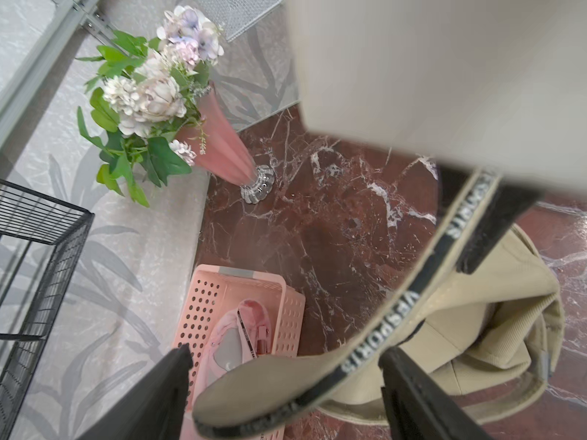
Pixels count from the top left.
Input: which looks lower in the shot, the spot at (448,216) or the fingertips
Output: the fingertips
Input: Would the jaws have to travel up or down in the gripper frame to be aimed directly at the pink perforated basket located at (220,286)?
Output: down
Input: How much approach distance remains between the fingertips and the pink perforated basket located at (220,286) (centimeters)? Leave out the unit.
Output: 33
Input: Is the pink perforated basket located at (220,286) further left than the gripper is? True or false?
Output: true
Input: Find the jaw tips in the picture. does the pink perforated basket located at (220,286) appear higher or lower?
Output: higher
